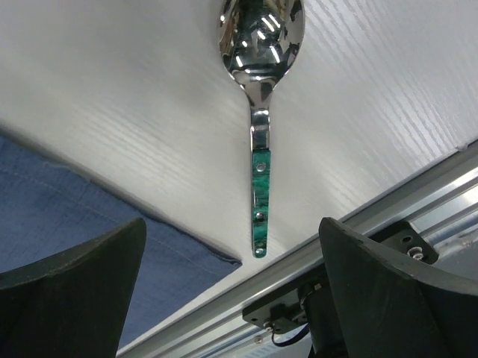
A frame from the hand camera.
Would swinging the camera right bring the blue cloth placemat located at (68, 202) closer to the middle of the image?
Answer: no
If a hook dragged the blue cloth placemat located at (68, 202) horizontally until it lined up with the picture's centre, would it move left or right?
Answer: right
